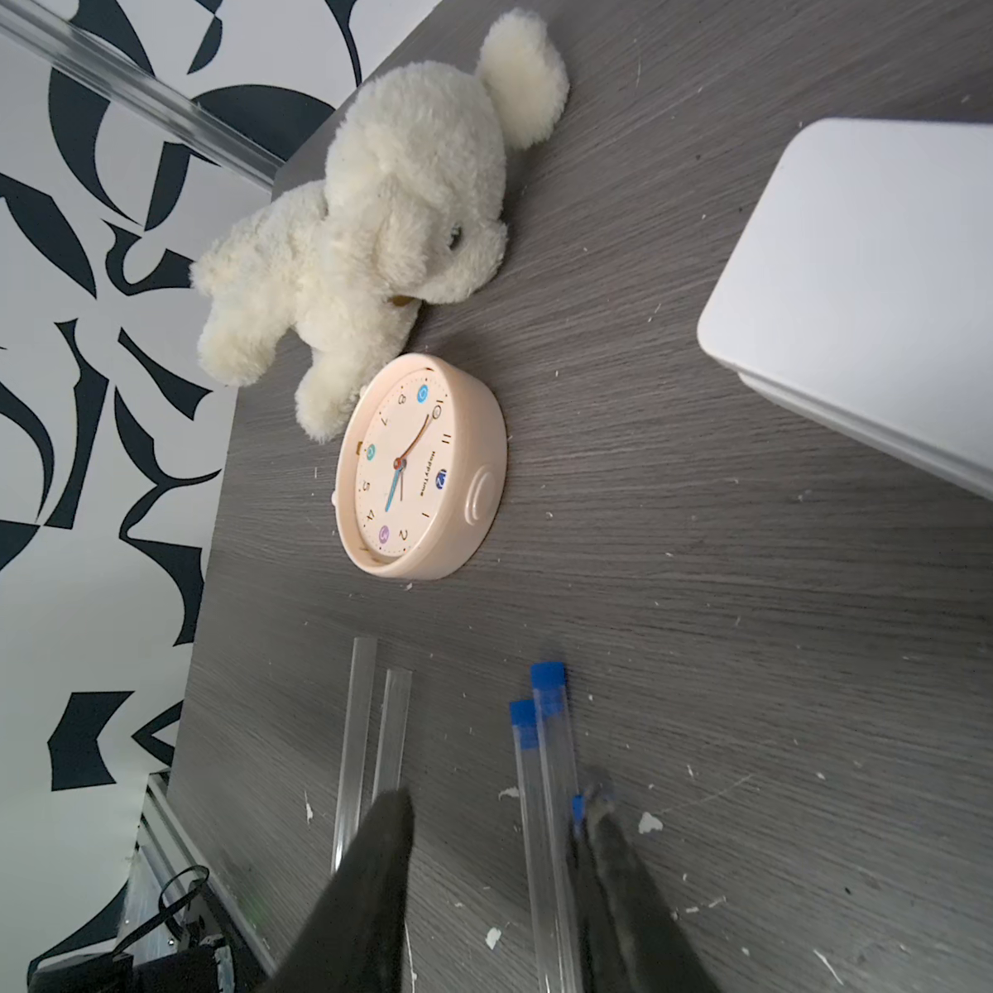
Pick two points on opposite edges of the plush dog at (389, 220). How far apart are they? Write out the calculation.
Physical span ~ 27.2 cm
Edges: (234, 384), (554, 48)
Span in the image = sqrt((554 - 234)**2 + (384 - 48)**2) = 464 px
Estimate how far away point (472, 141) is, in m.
0.278
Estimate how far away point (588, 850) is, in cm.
8.4
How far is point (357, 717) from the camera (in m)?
0.358
